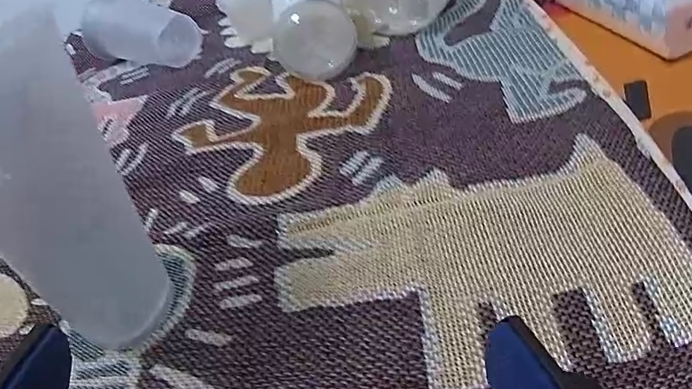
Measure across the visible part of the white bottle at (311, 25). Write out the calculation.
Actual size ≈ 6.0 cm
Edge pixels: (273, 25), (354, 25)
Size in pixels = 354 − 273 = 81 px
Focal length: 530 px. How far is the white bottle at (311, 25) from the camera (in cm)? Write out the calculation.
Depth = focal length × actual size / size in pixels = 530 × 6.0 / 81 = 39.3 cm
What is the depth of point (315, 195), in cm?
29.0
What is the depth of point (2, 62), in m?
0.155
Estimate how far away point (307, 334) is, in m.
0.216
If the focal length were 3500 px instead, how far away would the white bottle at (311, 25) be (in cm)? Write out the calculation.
Depth = focal length × actual size / size in pixels = 3500 × 6.0 / 81 = 259.3 cm
